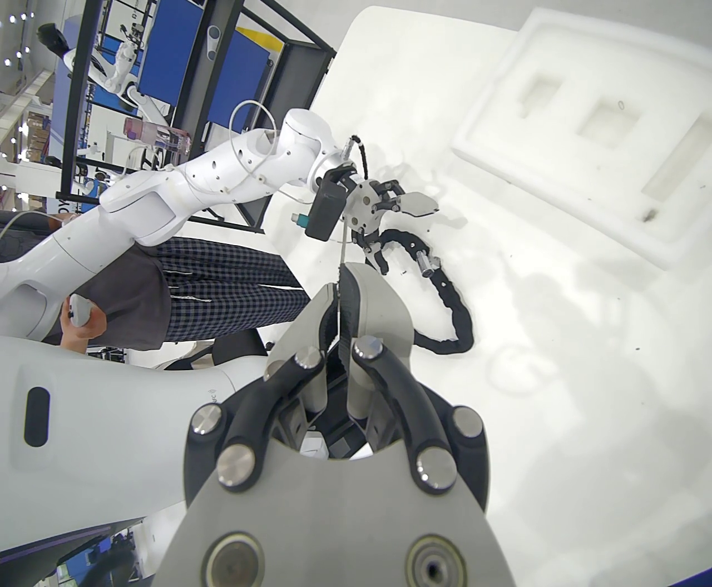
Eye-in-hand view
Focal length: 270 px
The camera is separated from the spot at [314, 261] by 65 centimetres.
The segment joining the spot at [559, 366] and the spot at [499, 462] has a length of 17 centimetres.
The distance from the camera to the spot at [209, 145] is 287 centimetres.
The range from the camera to the spot at [559, 366] is 33 centimetres.
In this image, the depth of the spot at [499, 462] is roughly 37 centimetres.
Between the spot at [506, 109] and the spot at [63, 194], the one that lies farther from the camera is the spot at [63, 194].
The spot at [602, 127] sits 28 centimetres from the camera.
